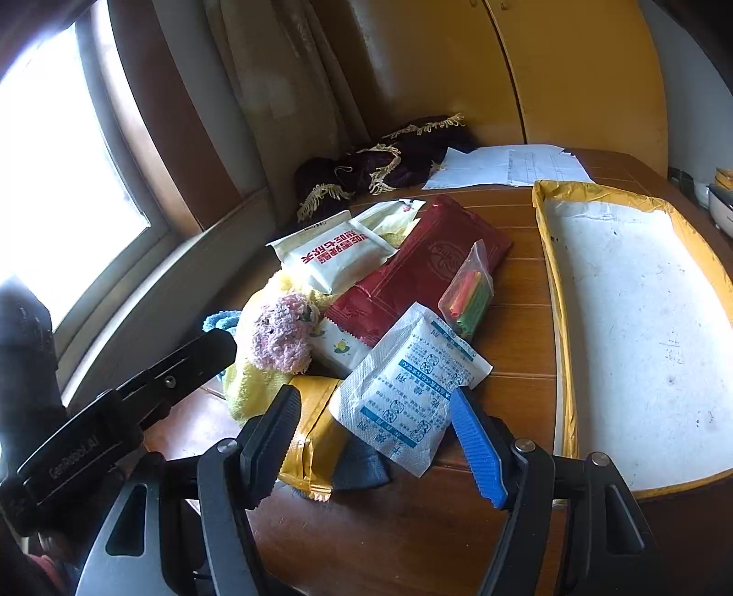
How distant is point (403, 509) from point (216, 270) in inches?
16.66

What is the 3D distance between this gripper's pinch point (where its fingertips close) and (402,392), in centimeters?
2.3

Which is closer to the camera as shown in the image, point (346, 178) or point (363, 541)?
point (363, 541)

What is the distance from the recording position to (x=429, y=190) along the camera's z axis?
421 mm

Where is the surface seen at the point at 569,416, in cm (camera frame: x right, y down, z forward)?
(8.3, 4.3, 9.2)

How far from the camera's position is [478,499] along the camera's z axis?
0.116 m

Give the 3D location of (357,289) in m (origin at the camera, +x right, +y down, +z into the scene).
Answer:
(-0.011, -0.017, 0.184)

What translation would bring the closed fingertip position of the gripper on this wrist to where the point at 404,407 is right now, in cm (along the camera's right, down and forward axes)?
(1.5, 1.3, 1.4)

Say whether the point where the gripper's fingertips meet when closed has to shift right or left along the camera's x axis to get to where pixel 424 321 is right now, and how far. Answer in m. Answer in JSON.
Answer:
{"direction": "right", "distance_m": 0.030}

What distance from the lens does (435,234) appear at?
0.213m

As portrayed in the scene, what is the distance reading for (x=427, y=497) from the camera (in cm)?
12.6

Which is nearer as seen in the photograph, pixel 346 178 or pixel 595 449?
pixel 595 449

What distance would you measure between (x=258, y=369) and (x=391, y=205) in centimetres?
20.2

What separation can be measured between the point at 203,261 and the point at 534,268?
1.410 ft

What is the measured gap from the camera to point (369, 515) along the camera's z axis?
12.8cm

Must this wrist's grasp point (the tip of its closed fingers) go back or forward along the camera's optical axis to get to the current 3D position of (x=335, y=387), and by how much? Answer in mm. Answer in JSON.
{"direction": "forward", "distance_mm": 34}

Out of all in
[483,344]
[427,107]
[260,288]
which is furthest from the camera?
[427,107]

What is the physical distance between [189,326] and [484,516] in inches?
16.92

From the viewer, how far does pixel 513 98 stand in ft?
1.434

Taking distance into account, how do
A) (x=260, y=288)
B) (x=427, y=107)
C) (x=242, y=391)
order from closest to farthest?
(x=242, y=391)
(x=260, y=288)
(x=427, y=107)

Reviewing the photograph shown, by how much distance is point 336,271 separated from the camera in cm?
18.3

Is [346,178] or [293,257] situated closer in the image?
[293,257]

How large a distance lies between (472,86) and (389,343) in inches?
25.40

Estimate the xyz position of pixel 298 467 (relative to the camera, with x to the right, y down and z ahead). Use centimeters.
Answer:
(-4.0, 8.1, 13.1)

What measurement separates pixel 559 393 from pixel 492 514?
8.1 cm

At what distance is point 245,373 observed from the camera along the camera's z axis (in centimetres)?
16.8

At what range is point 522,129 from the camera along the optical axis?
485 mm
